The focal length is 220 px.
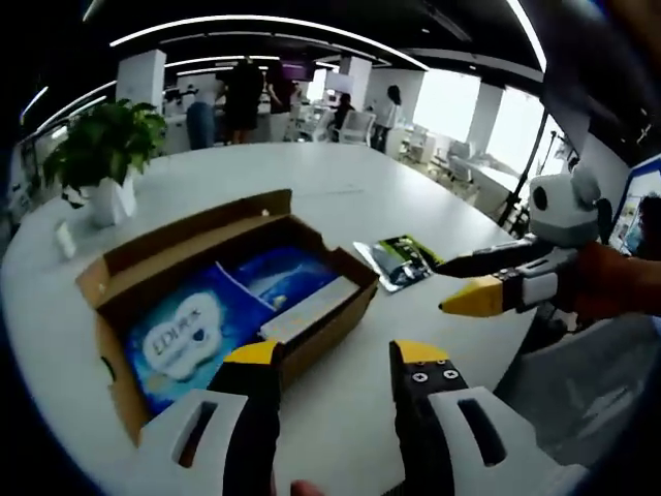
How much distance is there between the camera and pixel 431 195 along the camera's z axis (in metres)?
0.724

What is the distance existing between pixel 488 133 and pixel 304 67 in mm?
3955

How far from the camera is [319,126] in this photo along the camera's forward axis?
2.497 m

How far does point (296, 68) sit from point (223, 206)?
3216mm

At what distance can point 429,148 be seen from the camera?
4172 mm

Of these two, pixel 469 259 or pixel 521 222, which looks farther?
pixel 521 222

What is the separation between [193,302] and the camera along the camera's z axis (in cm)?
19.3

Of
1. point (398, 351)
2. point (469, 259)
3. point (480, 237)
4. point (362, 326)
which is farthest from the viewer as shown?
point (480, 237)

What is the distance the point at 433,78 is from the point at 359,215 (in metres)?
6.152

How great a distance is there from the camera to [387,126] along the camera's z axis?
335.3 cm

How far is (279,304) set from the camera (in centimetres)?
21.5

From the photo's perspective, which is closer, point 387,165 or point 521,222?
point 387,165

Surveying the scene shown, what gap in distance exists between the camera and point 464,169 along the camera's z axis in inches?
122.72

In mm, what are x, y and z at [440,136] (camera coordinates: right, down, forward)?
(2319, -2494, 4114)

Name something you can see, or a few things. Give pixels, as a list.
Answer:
- open brown cardboard shoe box (310, 329)
- potted plant (103, 155)

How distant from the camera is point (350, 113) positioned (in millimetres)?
2593

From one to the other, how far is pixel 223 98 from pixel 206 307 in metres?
2.952

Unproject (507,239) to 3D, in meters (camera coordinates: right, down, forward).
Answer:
(0.588, -0.028, 0.593)
